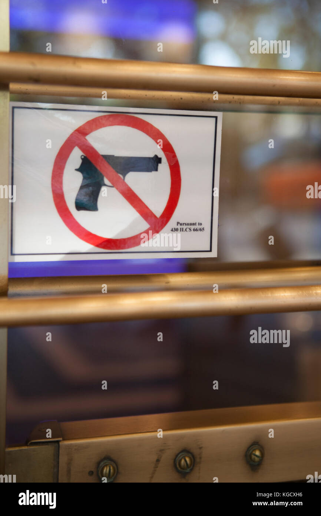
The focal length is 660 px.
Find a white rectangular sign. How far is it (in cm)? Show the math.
Pixel: (113, 182)
Edge pixels: (11, 181), (218, 184)
Apparent size = sqrt((218 - 11)^2 + (184 - 181)^2) = 207 px
Actual size ≈ 14.5 cm
Depth = focal length * actual size / apparent size = 660 * 14.5 / 207 = 46.2 cm
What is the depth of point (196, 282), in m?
0.469
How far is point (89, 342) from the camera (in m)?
0.482
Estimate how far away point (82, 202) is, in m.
0.456
